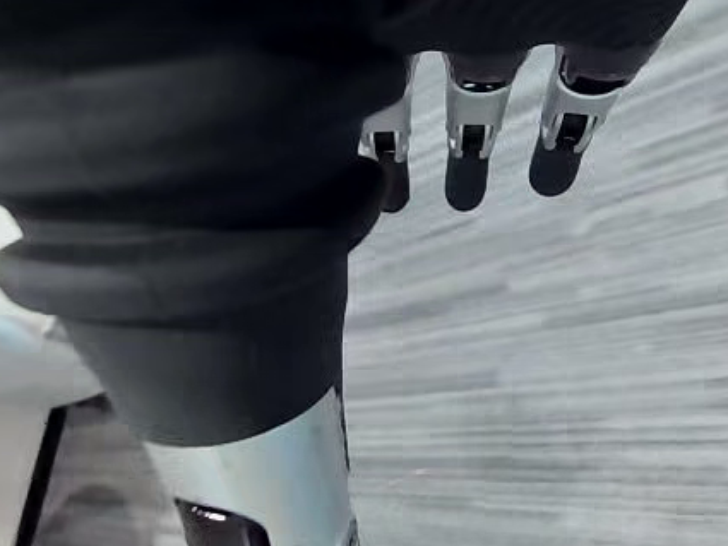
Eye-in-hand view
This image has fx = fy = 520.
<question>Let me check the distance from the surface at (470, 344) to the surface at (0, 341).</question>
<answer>I'd say 0.767 m.</answer>
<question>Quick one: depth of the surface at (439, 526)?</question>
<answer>0.624 m or so.</answer>
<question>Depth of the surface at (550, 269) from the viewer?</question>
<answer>It's 0.642 m away.</answer>
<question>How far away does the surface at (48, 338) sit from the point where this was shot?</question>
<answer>Roughly 0.900 m from the viewpoint.</answer>
